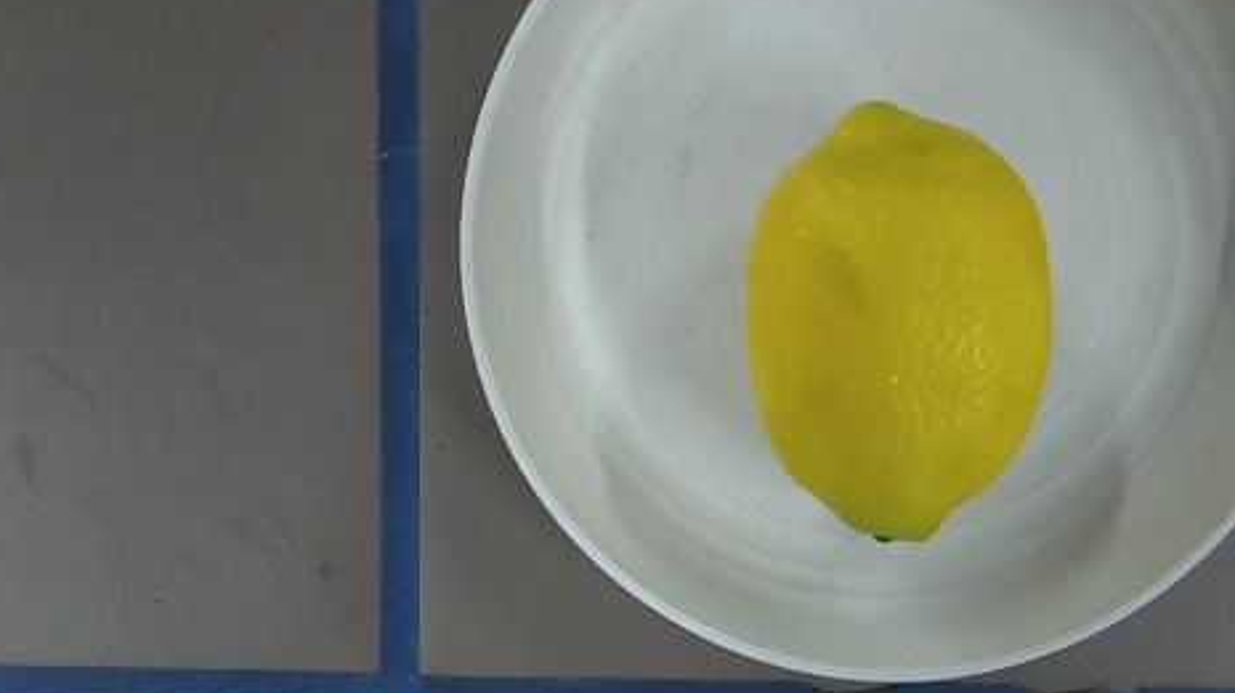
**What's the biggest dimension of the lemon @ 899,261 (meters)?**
Probably 0.089 meters.

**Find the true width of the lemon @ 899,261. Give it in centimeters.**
6.0 centimeters, roughly.

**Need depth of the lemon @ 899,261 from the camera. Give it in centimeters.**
That's 23.8 centimeters.

